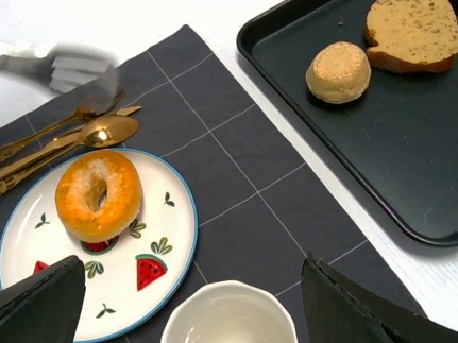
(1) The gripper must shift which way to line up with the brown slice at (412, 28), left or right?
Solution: right
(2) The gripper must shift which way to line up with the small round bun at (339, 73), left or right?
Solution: right
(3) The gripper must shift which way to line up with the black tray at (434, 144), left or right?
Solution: right
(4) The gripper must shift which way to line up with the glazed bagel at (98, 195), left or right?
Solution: left
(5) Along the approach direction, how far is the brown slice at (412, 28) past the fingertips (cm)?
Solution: 35.4 centimetres
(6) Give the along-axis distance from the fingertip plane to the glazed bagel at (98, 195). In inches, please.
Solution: 7.8 inches
